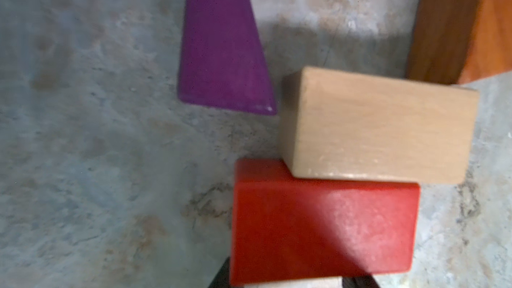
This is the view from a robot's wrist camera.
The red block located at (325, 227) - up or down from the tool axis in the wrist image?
up
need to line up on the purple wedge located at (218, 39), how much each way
left 19mm, up 79mm
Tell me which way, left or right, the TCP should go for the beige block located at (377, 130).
right
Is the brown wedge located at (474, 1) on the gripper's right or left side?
right
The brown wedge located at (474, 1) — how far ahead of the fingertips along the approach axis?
21mm
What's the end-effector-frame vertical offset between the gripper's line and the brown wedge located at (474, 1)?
up 87mm
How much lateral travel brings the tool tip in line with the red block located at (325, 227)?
right 10mm
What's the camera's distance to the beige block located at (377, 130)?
72mm
